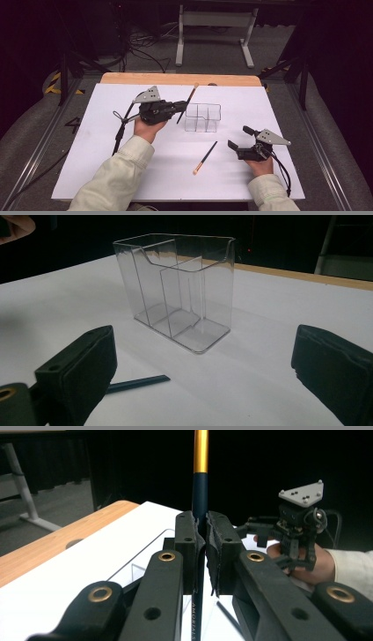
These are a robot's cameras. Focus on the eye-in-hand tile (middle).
### I wonder if the box at 176,290 is further away from the camera than the spot at 301,302.
(a) Yes
(b) No
(b) No

### How far back from the lens is the spot at 196,316?
(a) 30.3 cm
(b) 17.2 cm
(b) 17.2 cm

### Check: the spot at 77,270 nearer than 100 cm to camera?
(a) Yes
(b) No
(a) Yes

### How far is the box at 176,290 away from the spot at 202,394?
(a) 14.3 cm
(b) 9.2 cm
(b) 9.2 cm

### Guess how far the spot at 120,281 is from the lens.
(a) 41.2 cm
(b) 27.9 cm
(a) 41.2 cm

